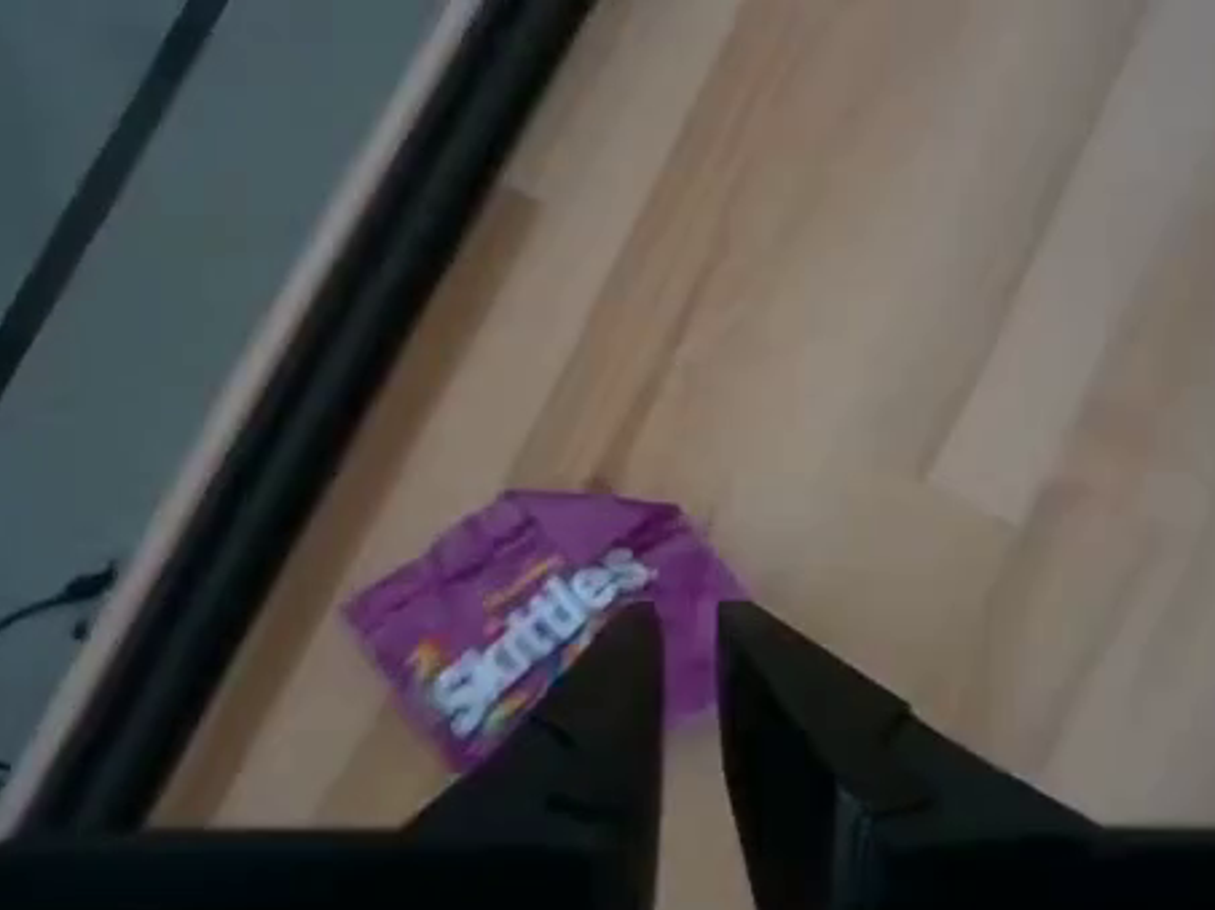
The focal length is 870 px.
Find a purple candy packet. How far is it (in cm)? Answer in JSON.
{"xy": [478, 618], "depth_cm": 20.9}
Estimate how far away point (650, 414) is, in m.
0.219
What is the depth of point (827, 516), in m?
0.207
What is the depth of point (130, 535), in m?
1.213
